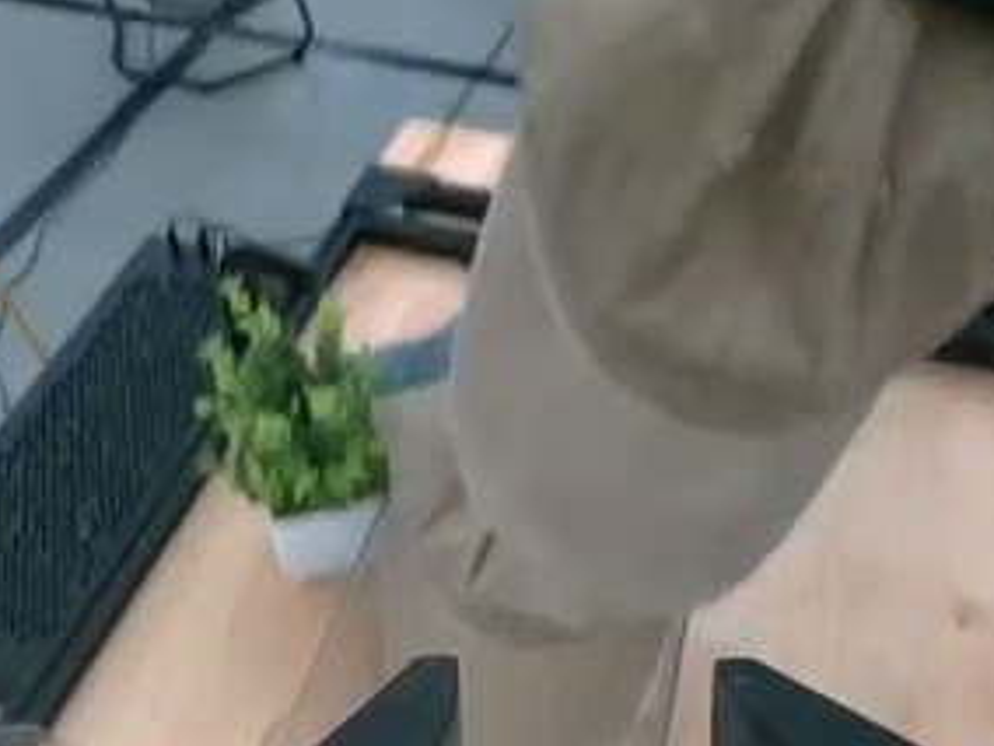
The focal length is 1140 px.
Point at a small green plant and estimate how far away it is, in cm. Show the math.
Position in the image: (285, 408)
Edge pixels: (267, 306), (306, 509)
Apparent span = √((306 - 267)² + (509 - 306)²) = 207 px
Physical span ≈ 10.9 cm
Distance from the camera = focal length · physical span / apparent span = 1140 · 10.9 / 207 = 60.0 cm
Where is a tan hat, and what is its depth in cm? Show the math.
Position in the image: (803, 148)
Edge pixels: (525, 7), (925, 352)
Apparent span = √((925 - 525)² + (352 - 7)²) = 528 px
Physical span ≈ 14.9 cm
Distance from the camera = focal length · physical span / apparent span = 1140 · 14.9 / 528 = 32.2 cm
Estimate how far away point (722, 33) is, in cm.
27.9
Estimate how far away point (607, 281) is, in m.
0.321
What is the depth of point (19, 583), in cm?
100.6
